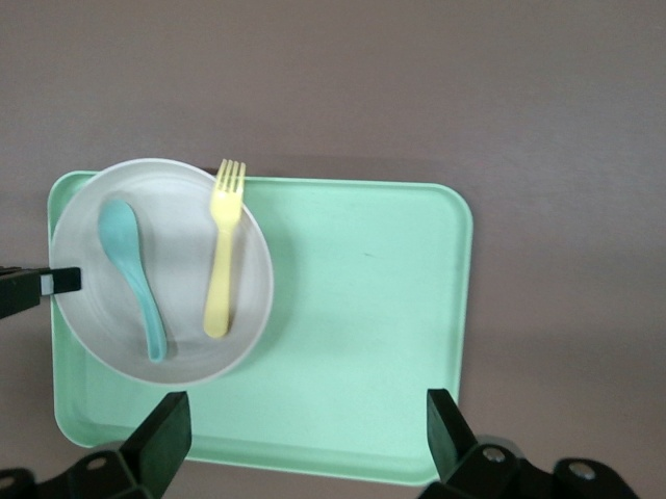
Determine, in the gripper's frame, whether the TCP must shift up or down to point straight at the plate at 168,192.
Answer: Shift up.
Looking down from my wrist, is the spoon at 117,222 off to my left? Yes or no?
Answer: Yes.
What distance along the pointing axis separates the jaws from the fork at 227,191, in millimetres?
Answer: Still 171mm.
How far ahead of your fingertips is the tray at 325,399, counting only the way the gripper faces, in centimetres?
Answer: Looks like 19.0cm.
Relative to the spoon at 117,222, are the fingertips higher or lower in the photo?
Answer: The fingertips are lower in the photo.
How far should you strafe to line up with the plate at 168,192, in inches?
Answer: It comes to 5.2in to the left.
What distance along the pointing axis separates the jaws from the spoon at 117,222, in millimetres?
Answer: The spoon at 117,222: 194mm.
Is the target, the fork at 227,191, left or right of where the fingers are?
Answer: Pretty sure it's left.
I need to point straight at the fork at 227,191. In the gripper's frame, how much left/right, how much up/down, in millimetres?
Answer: It's 74mm to the left and 88mm up.
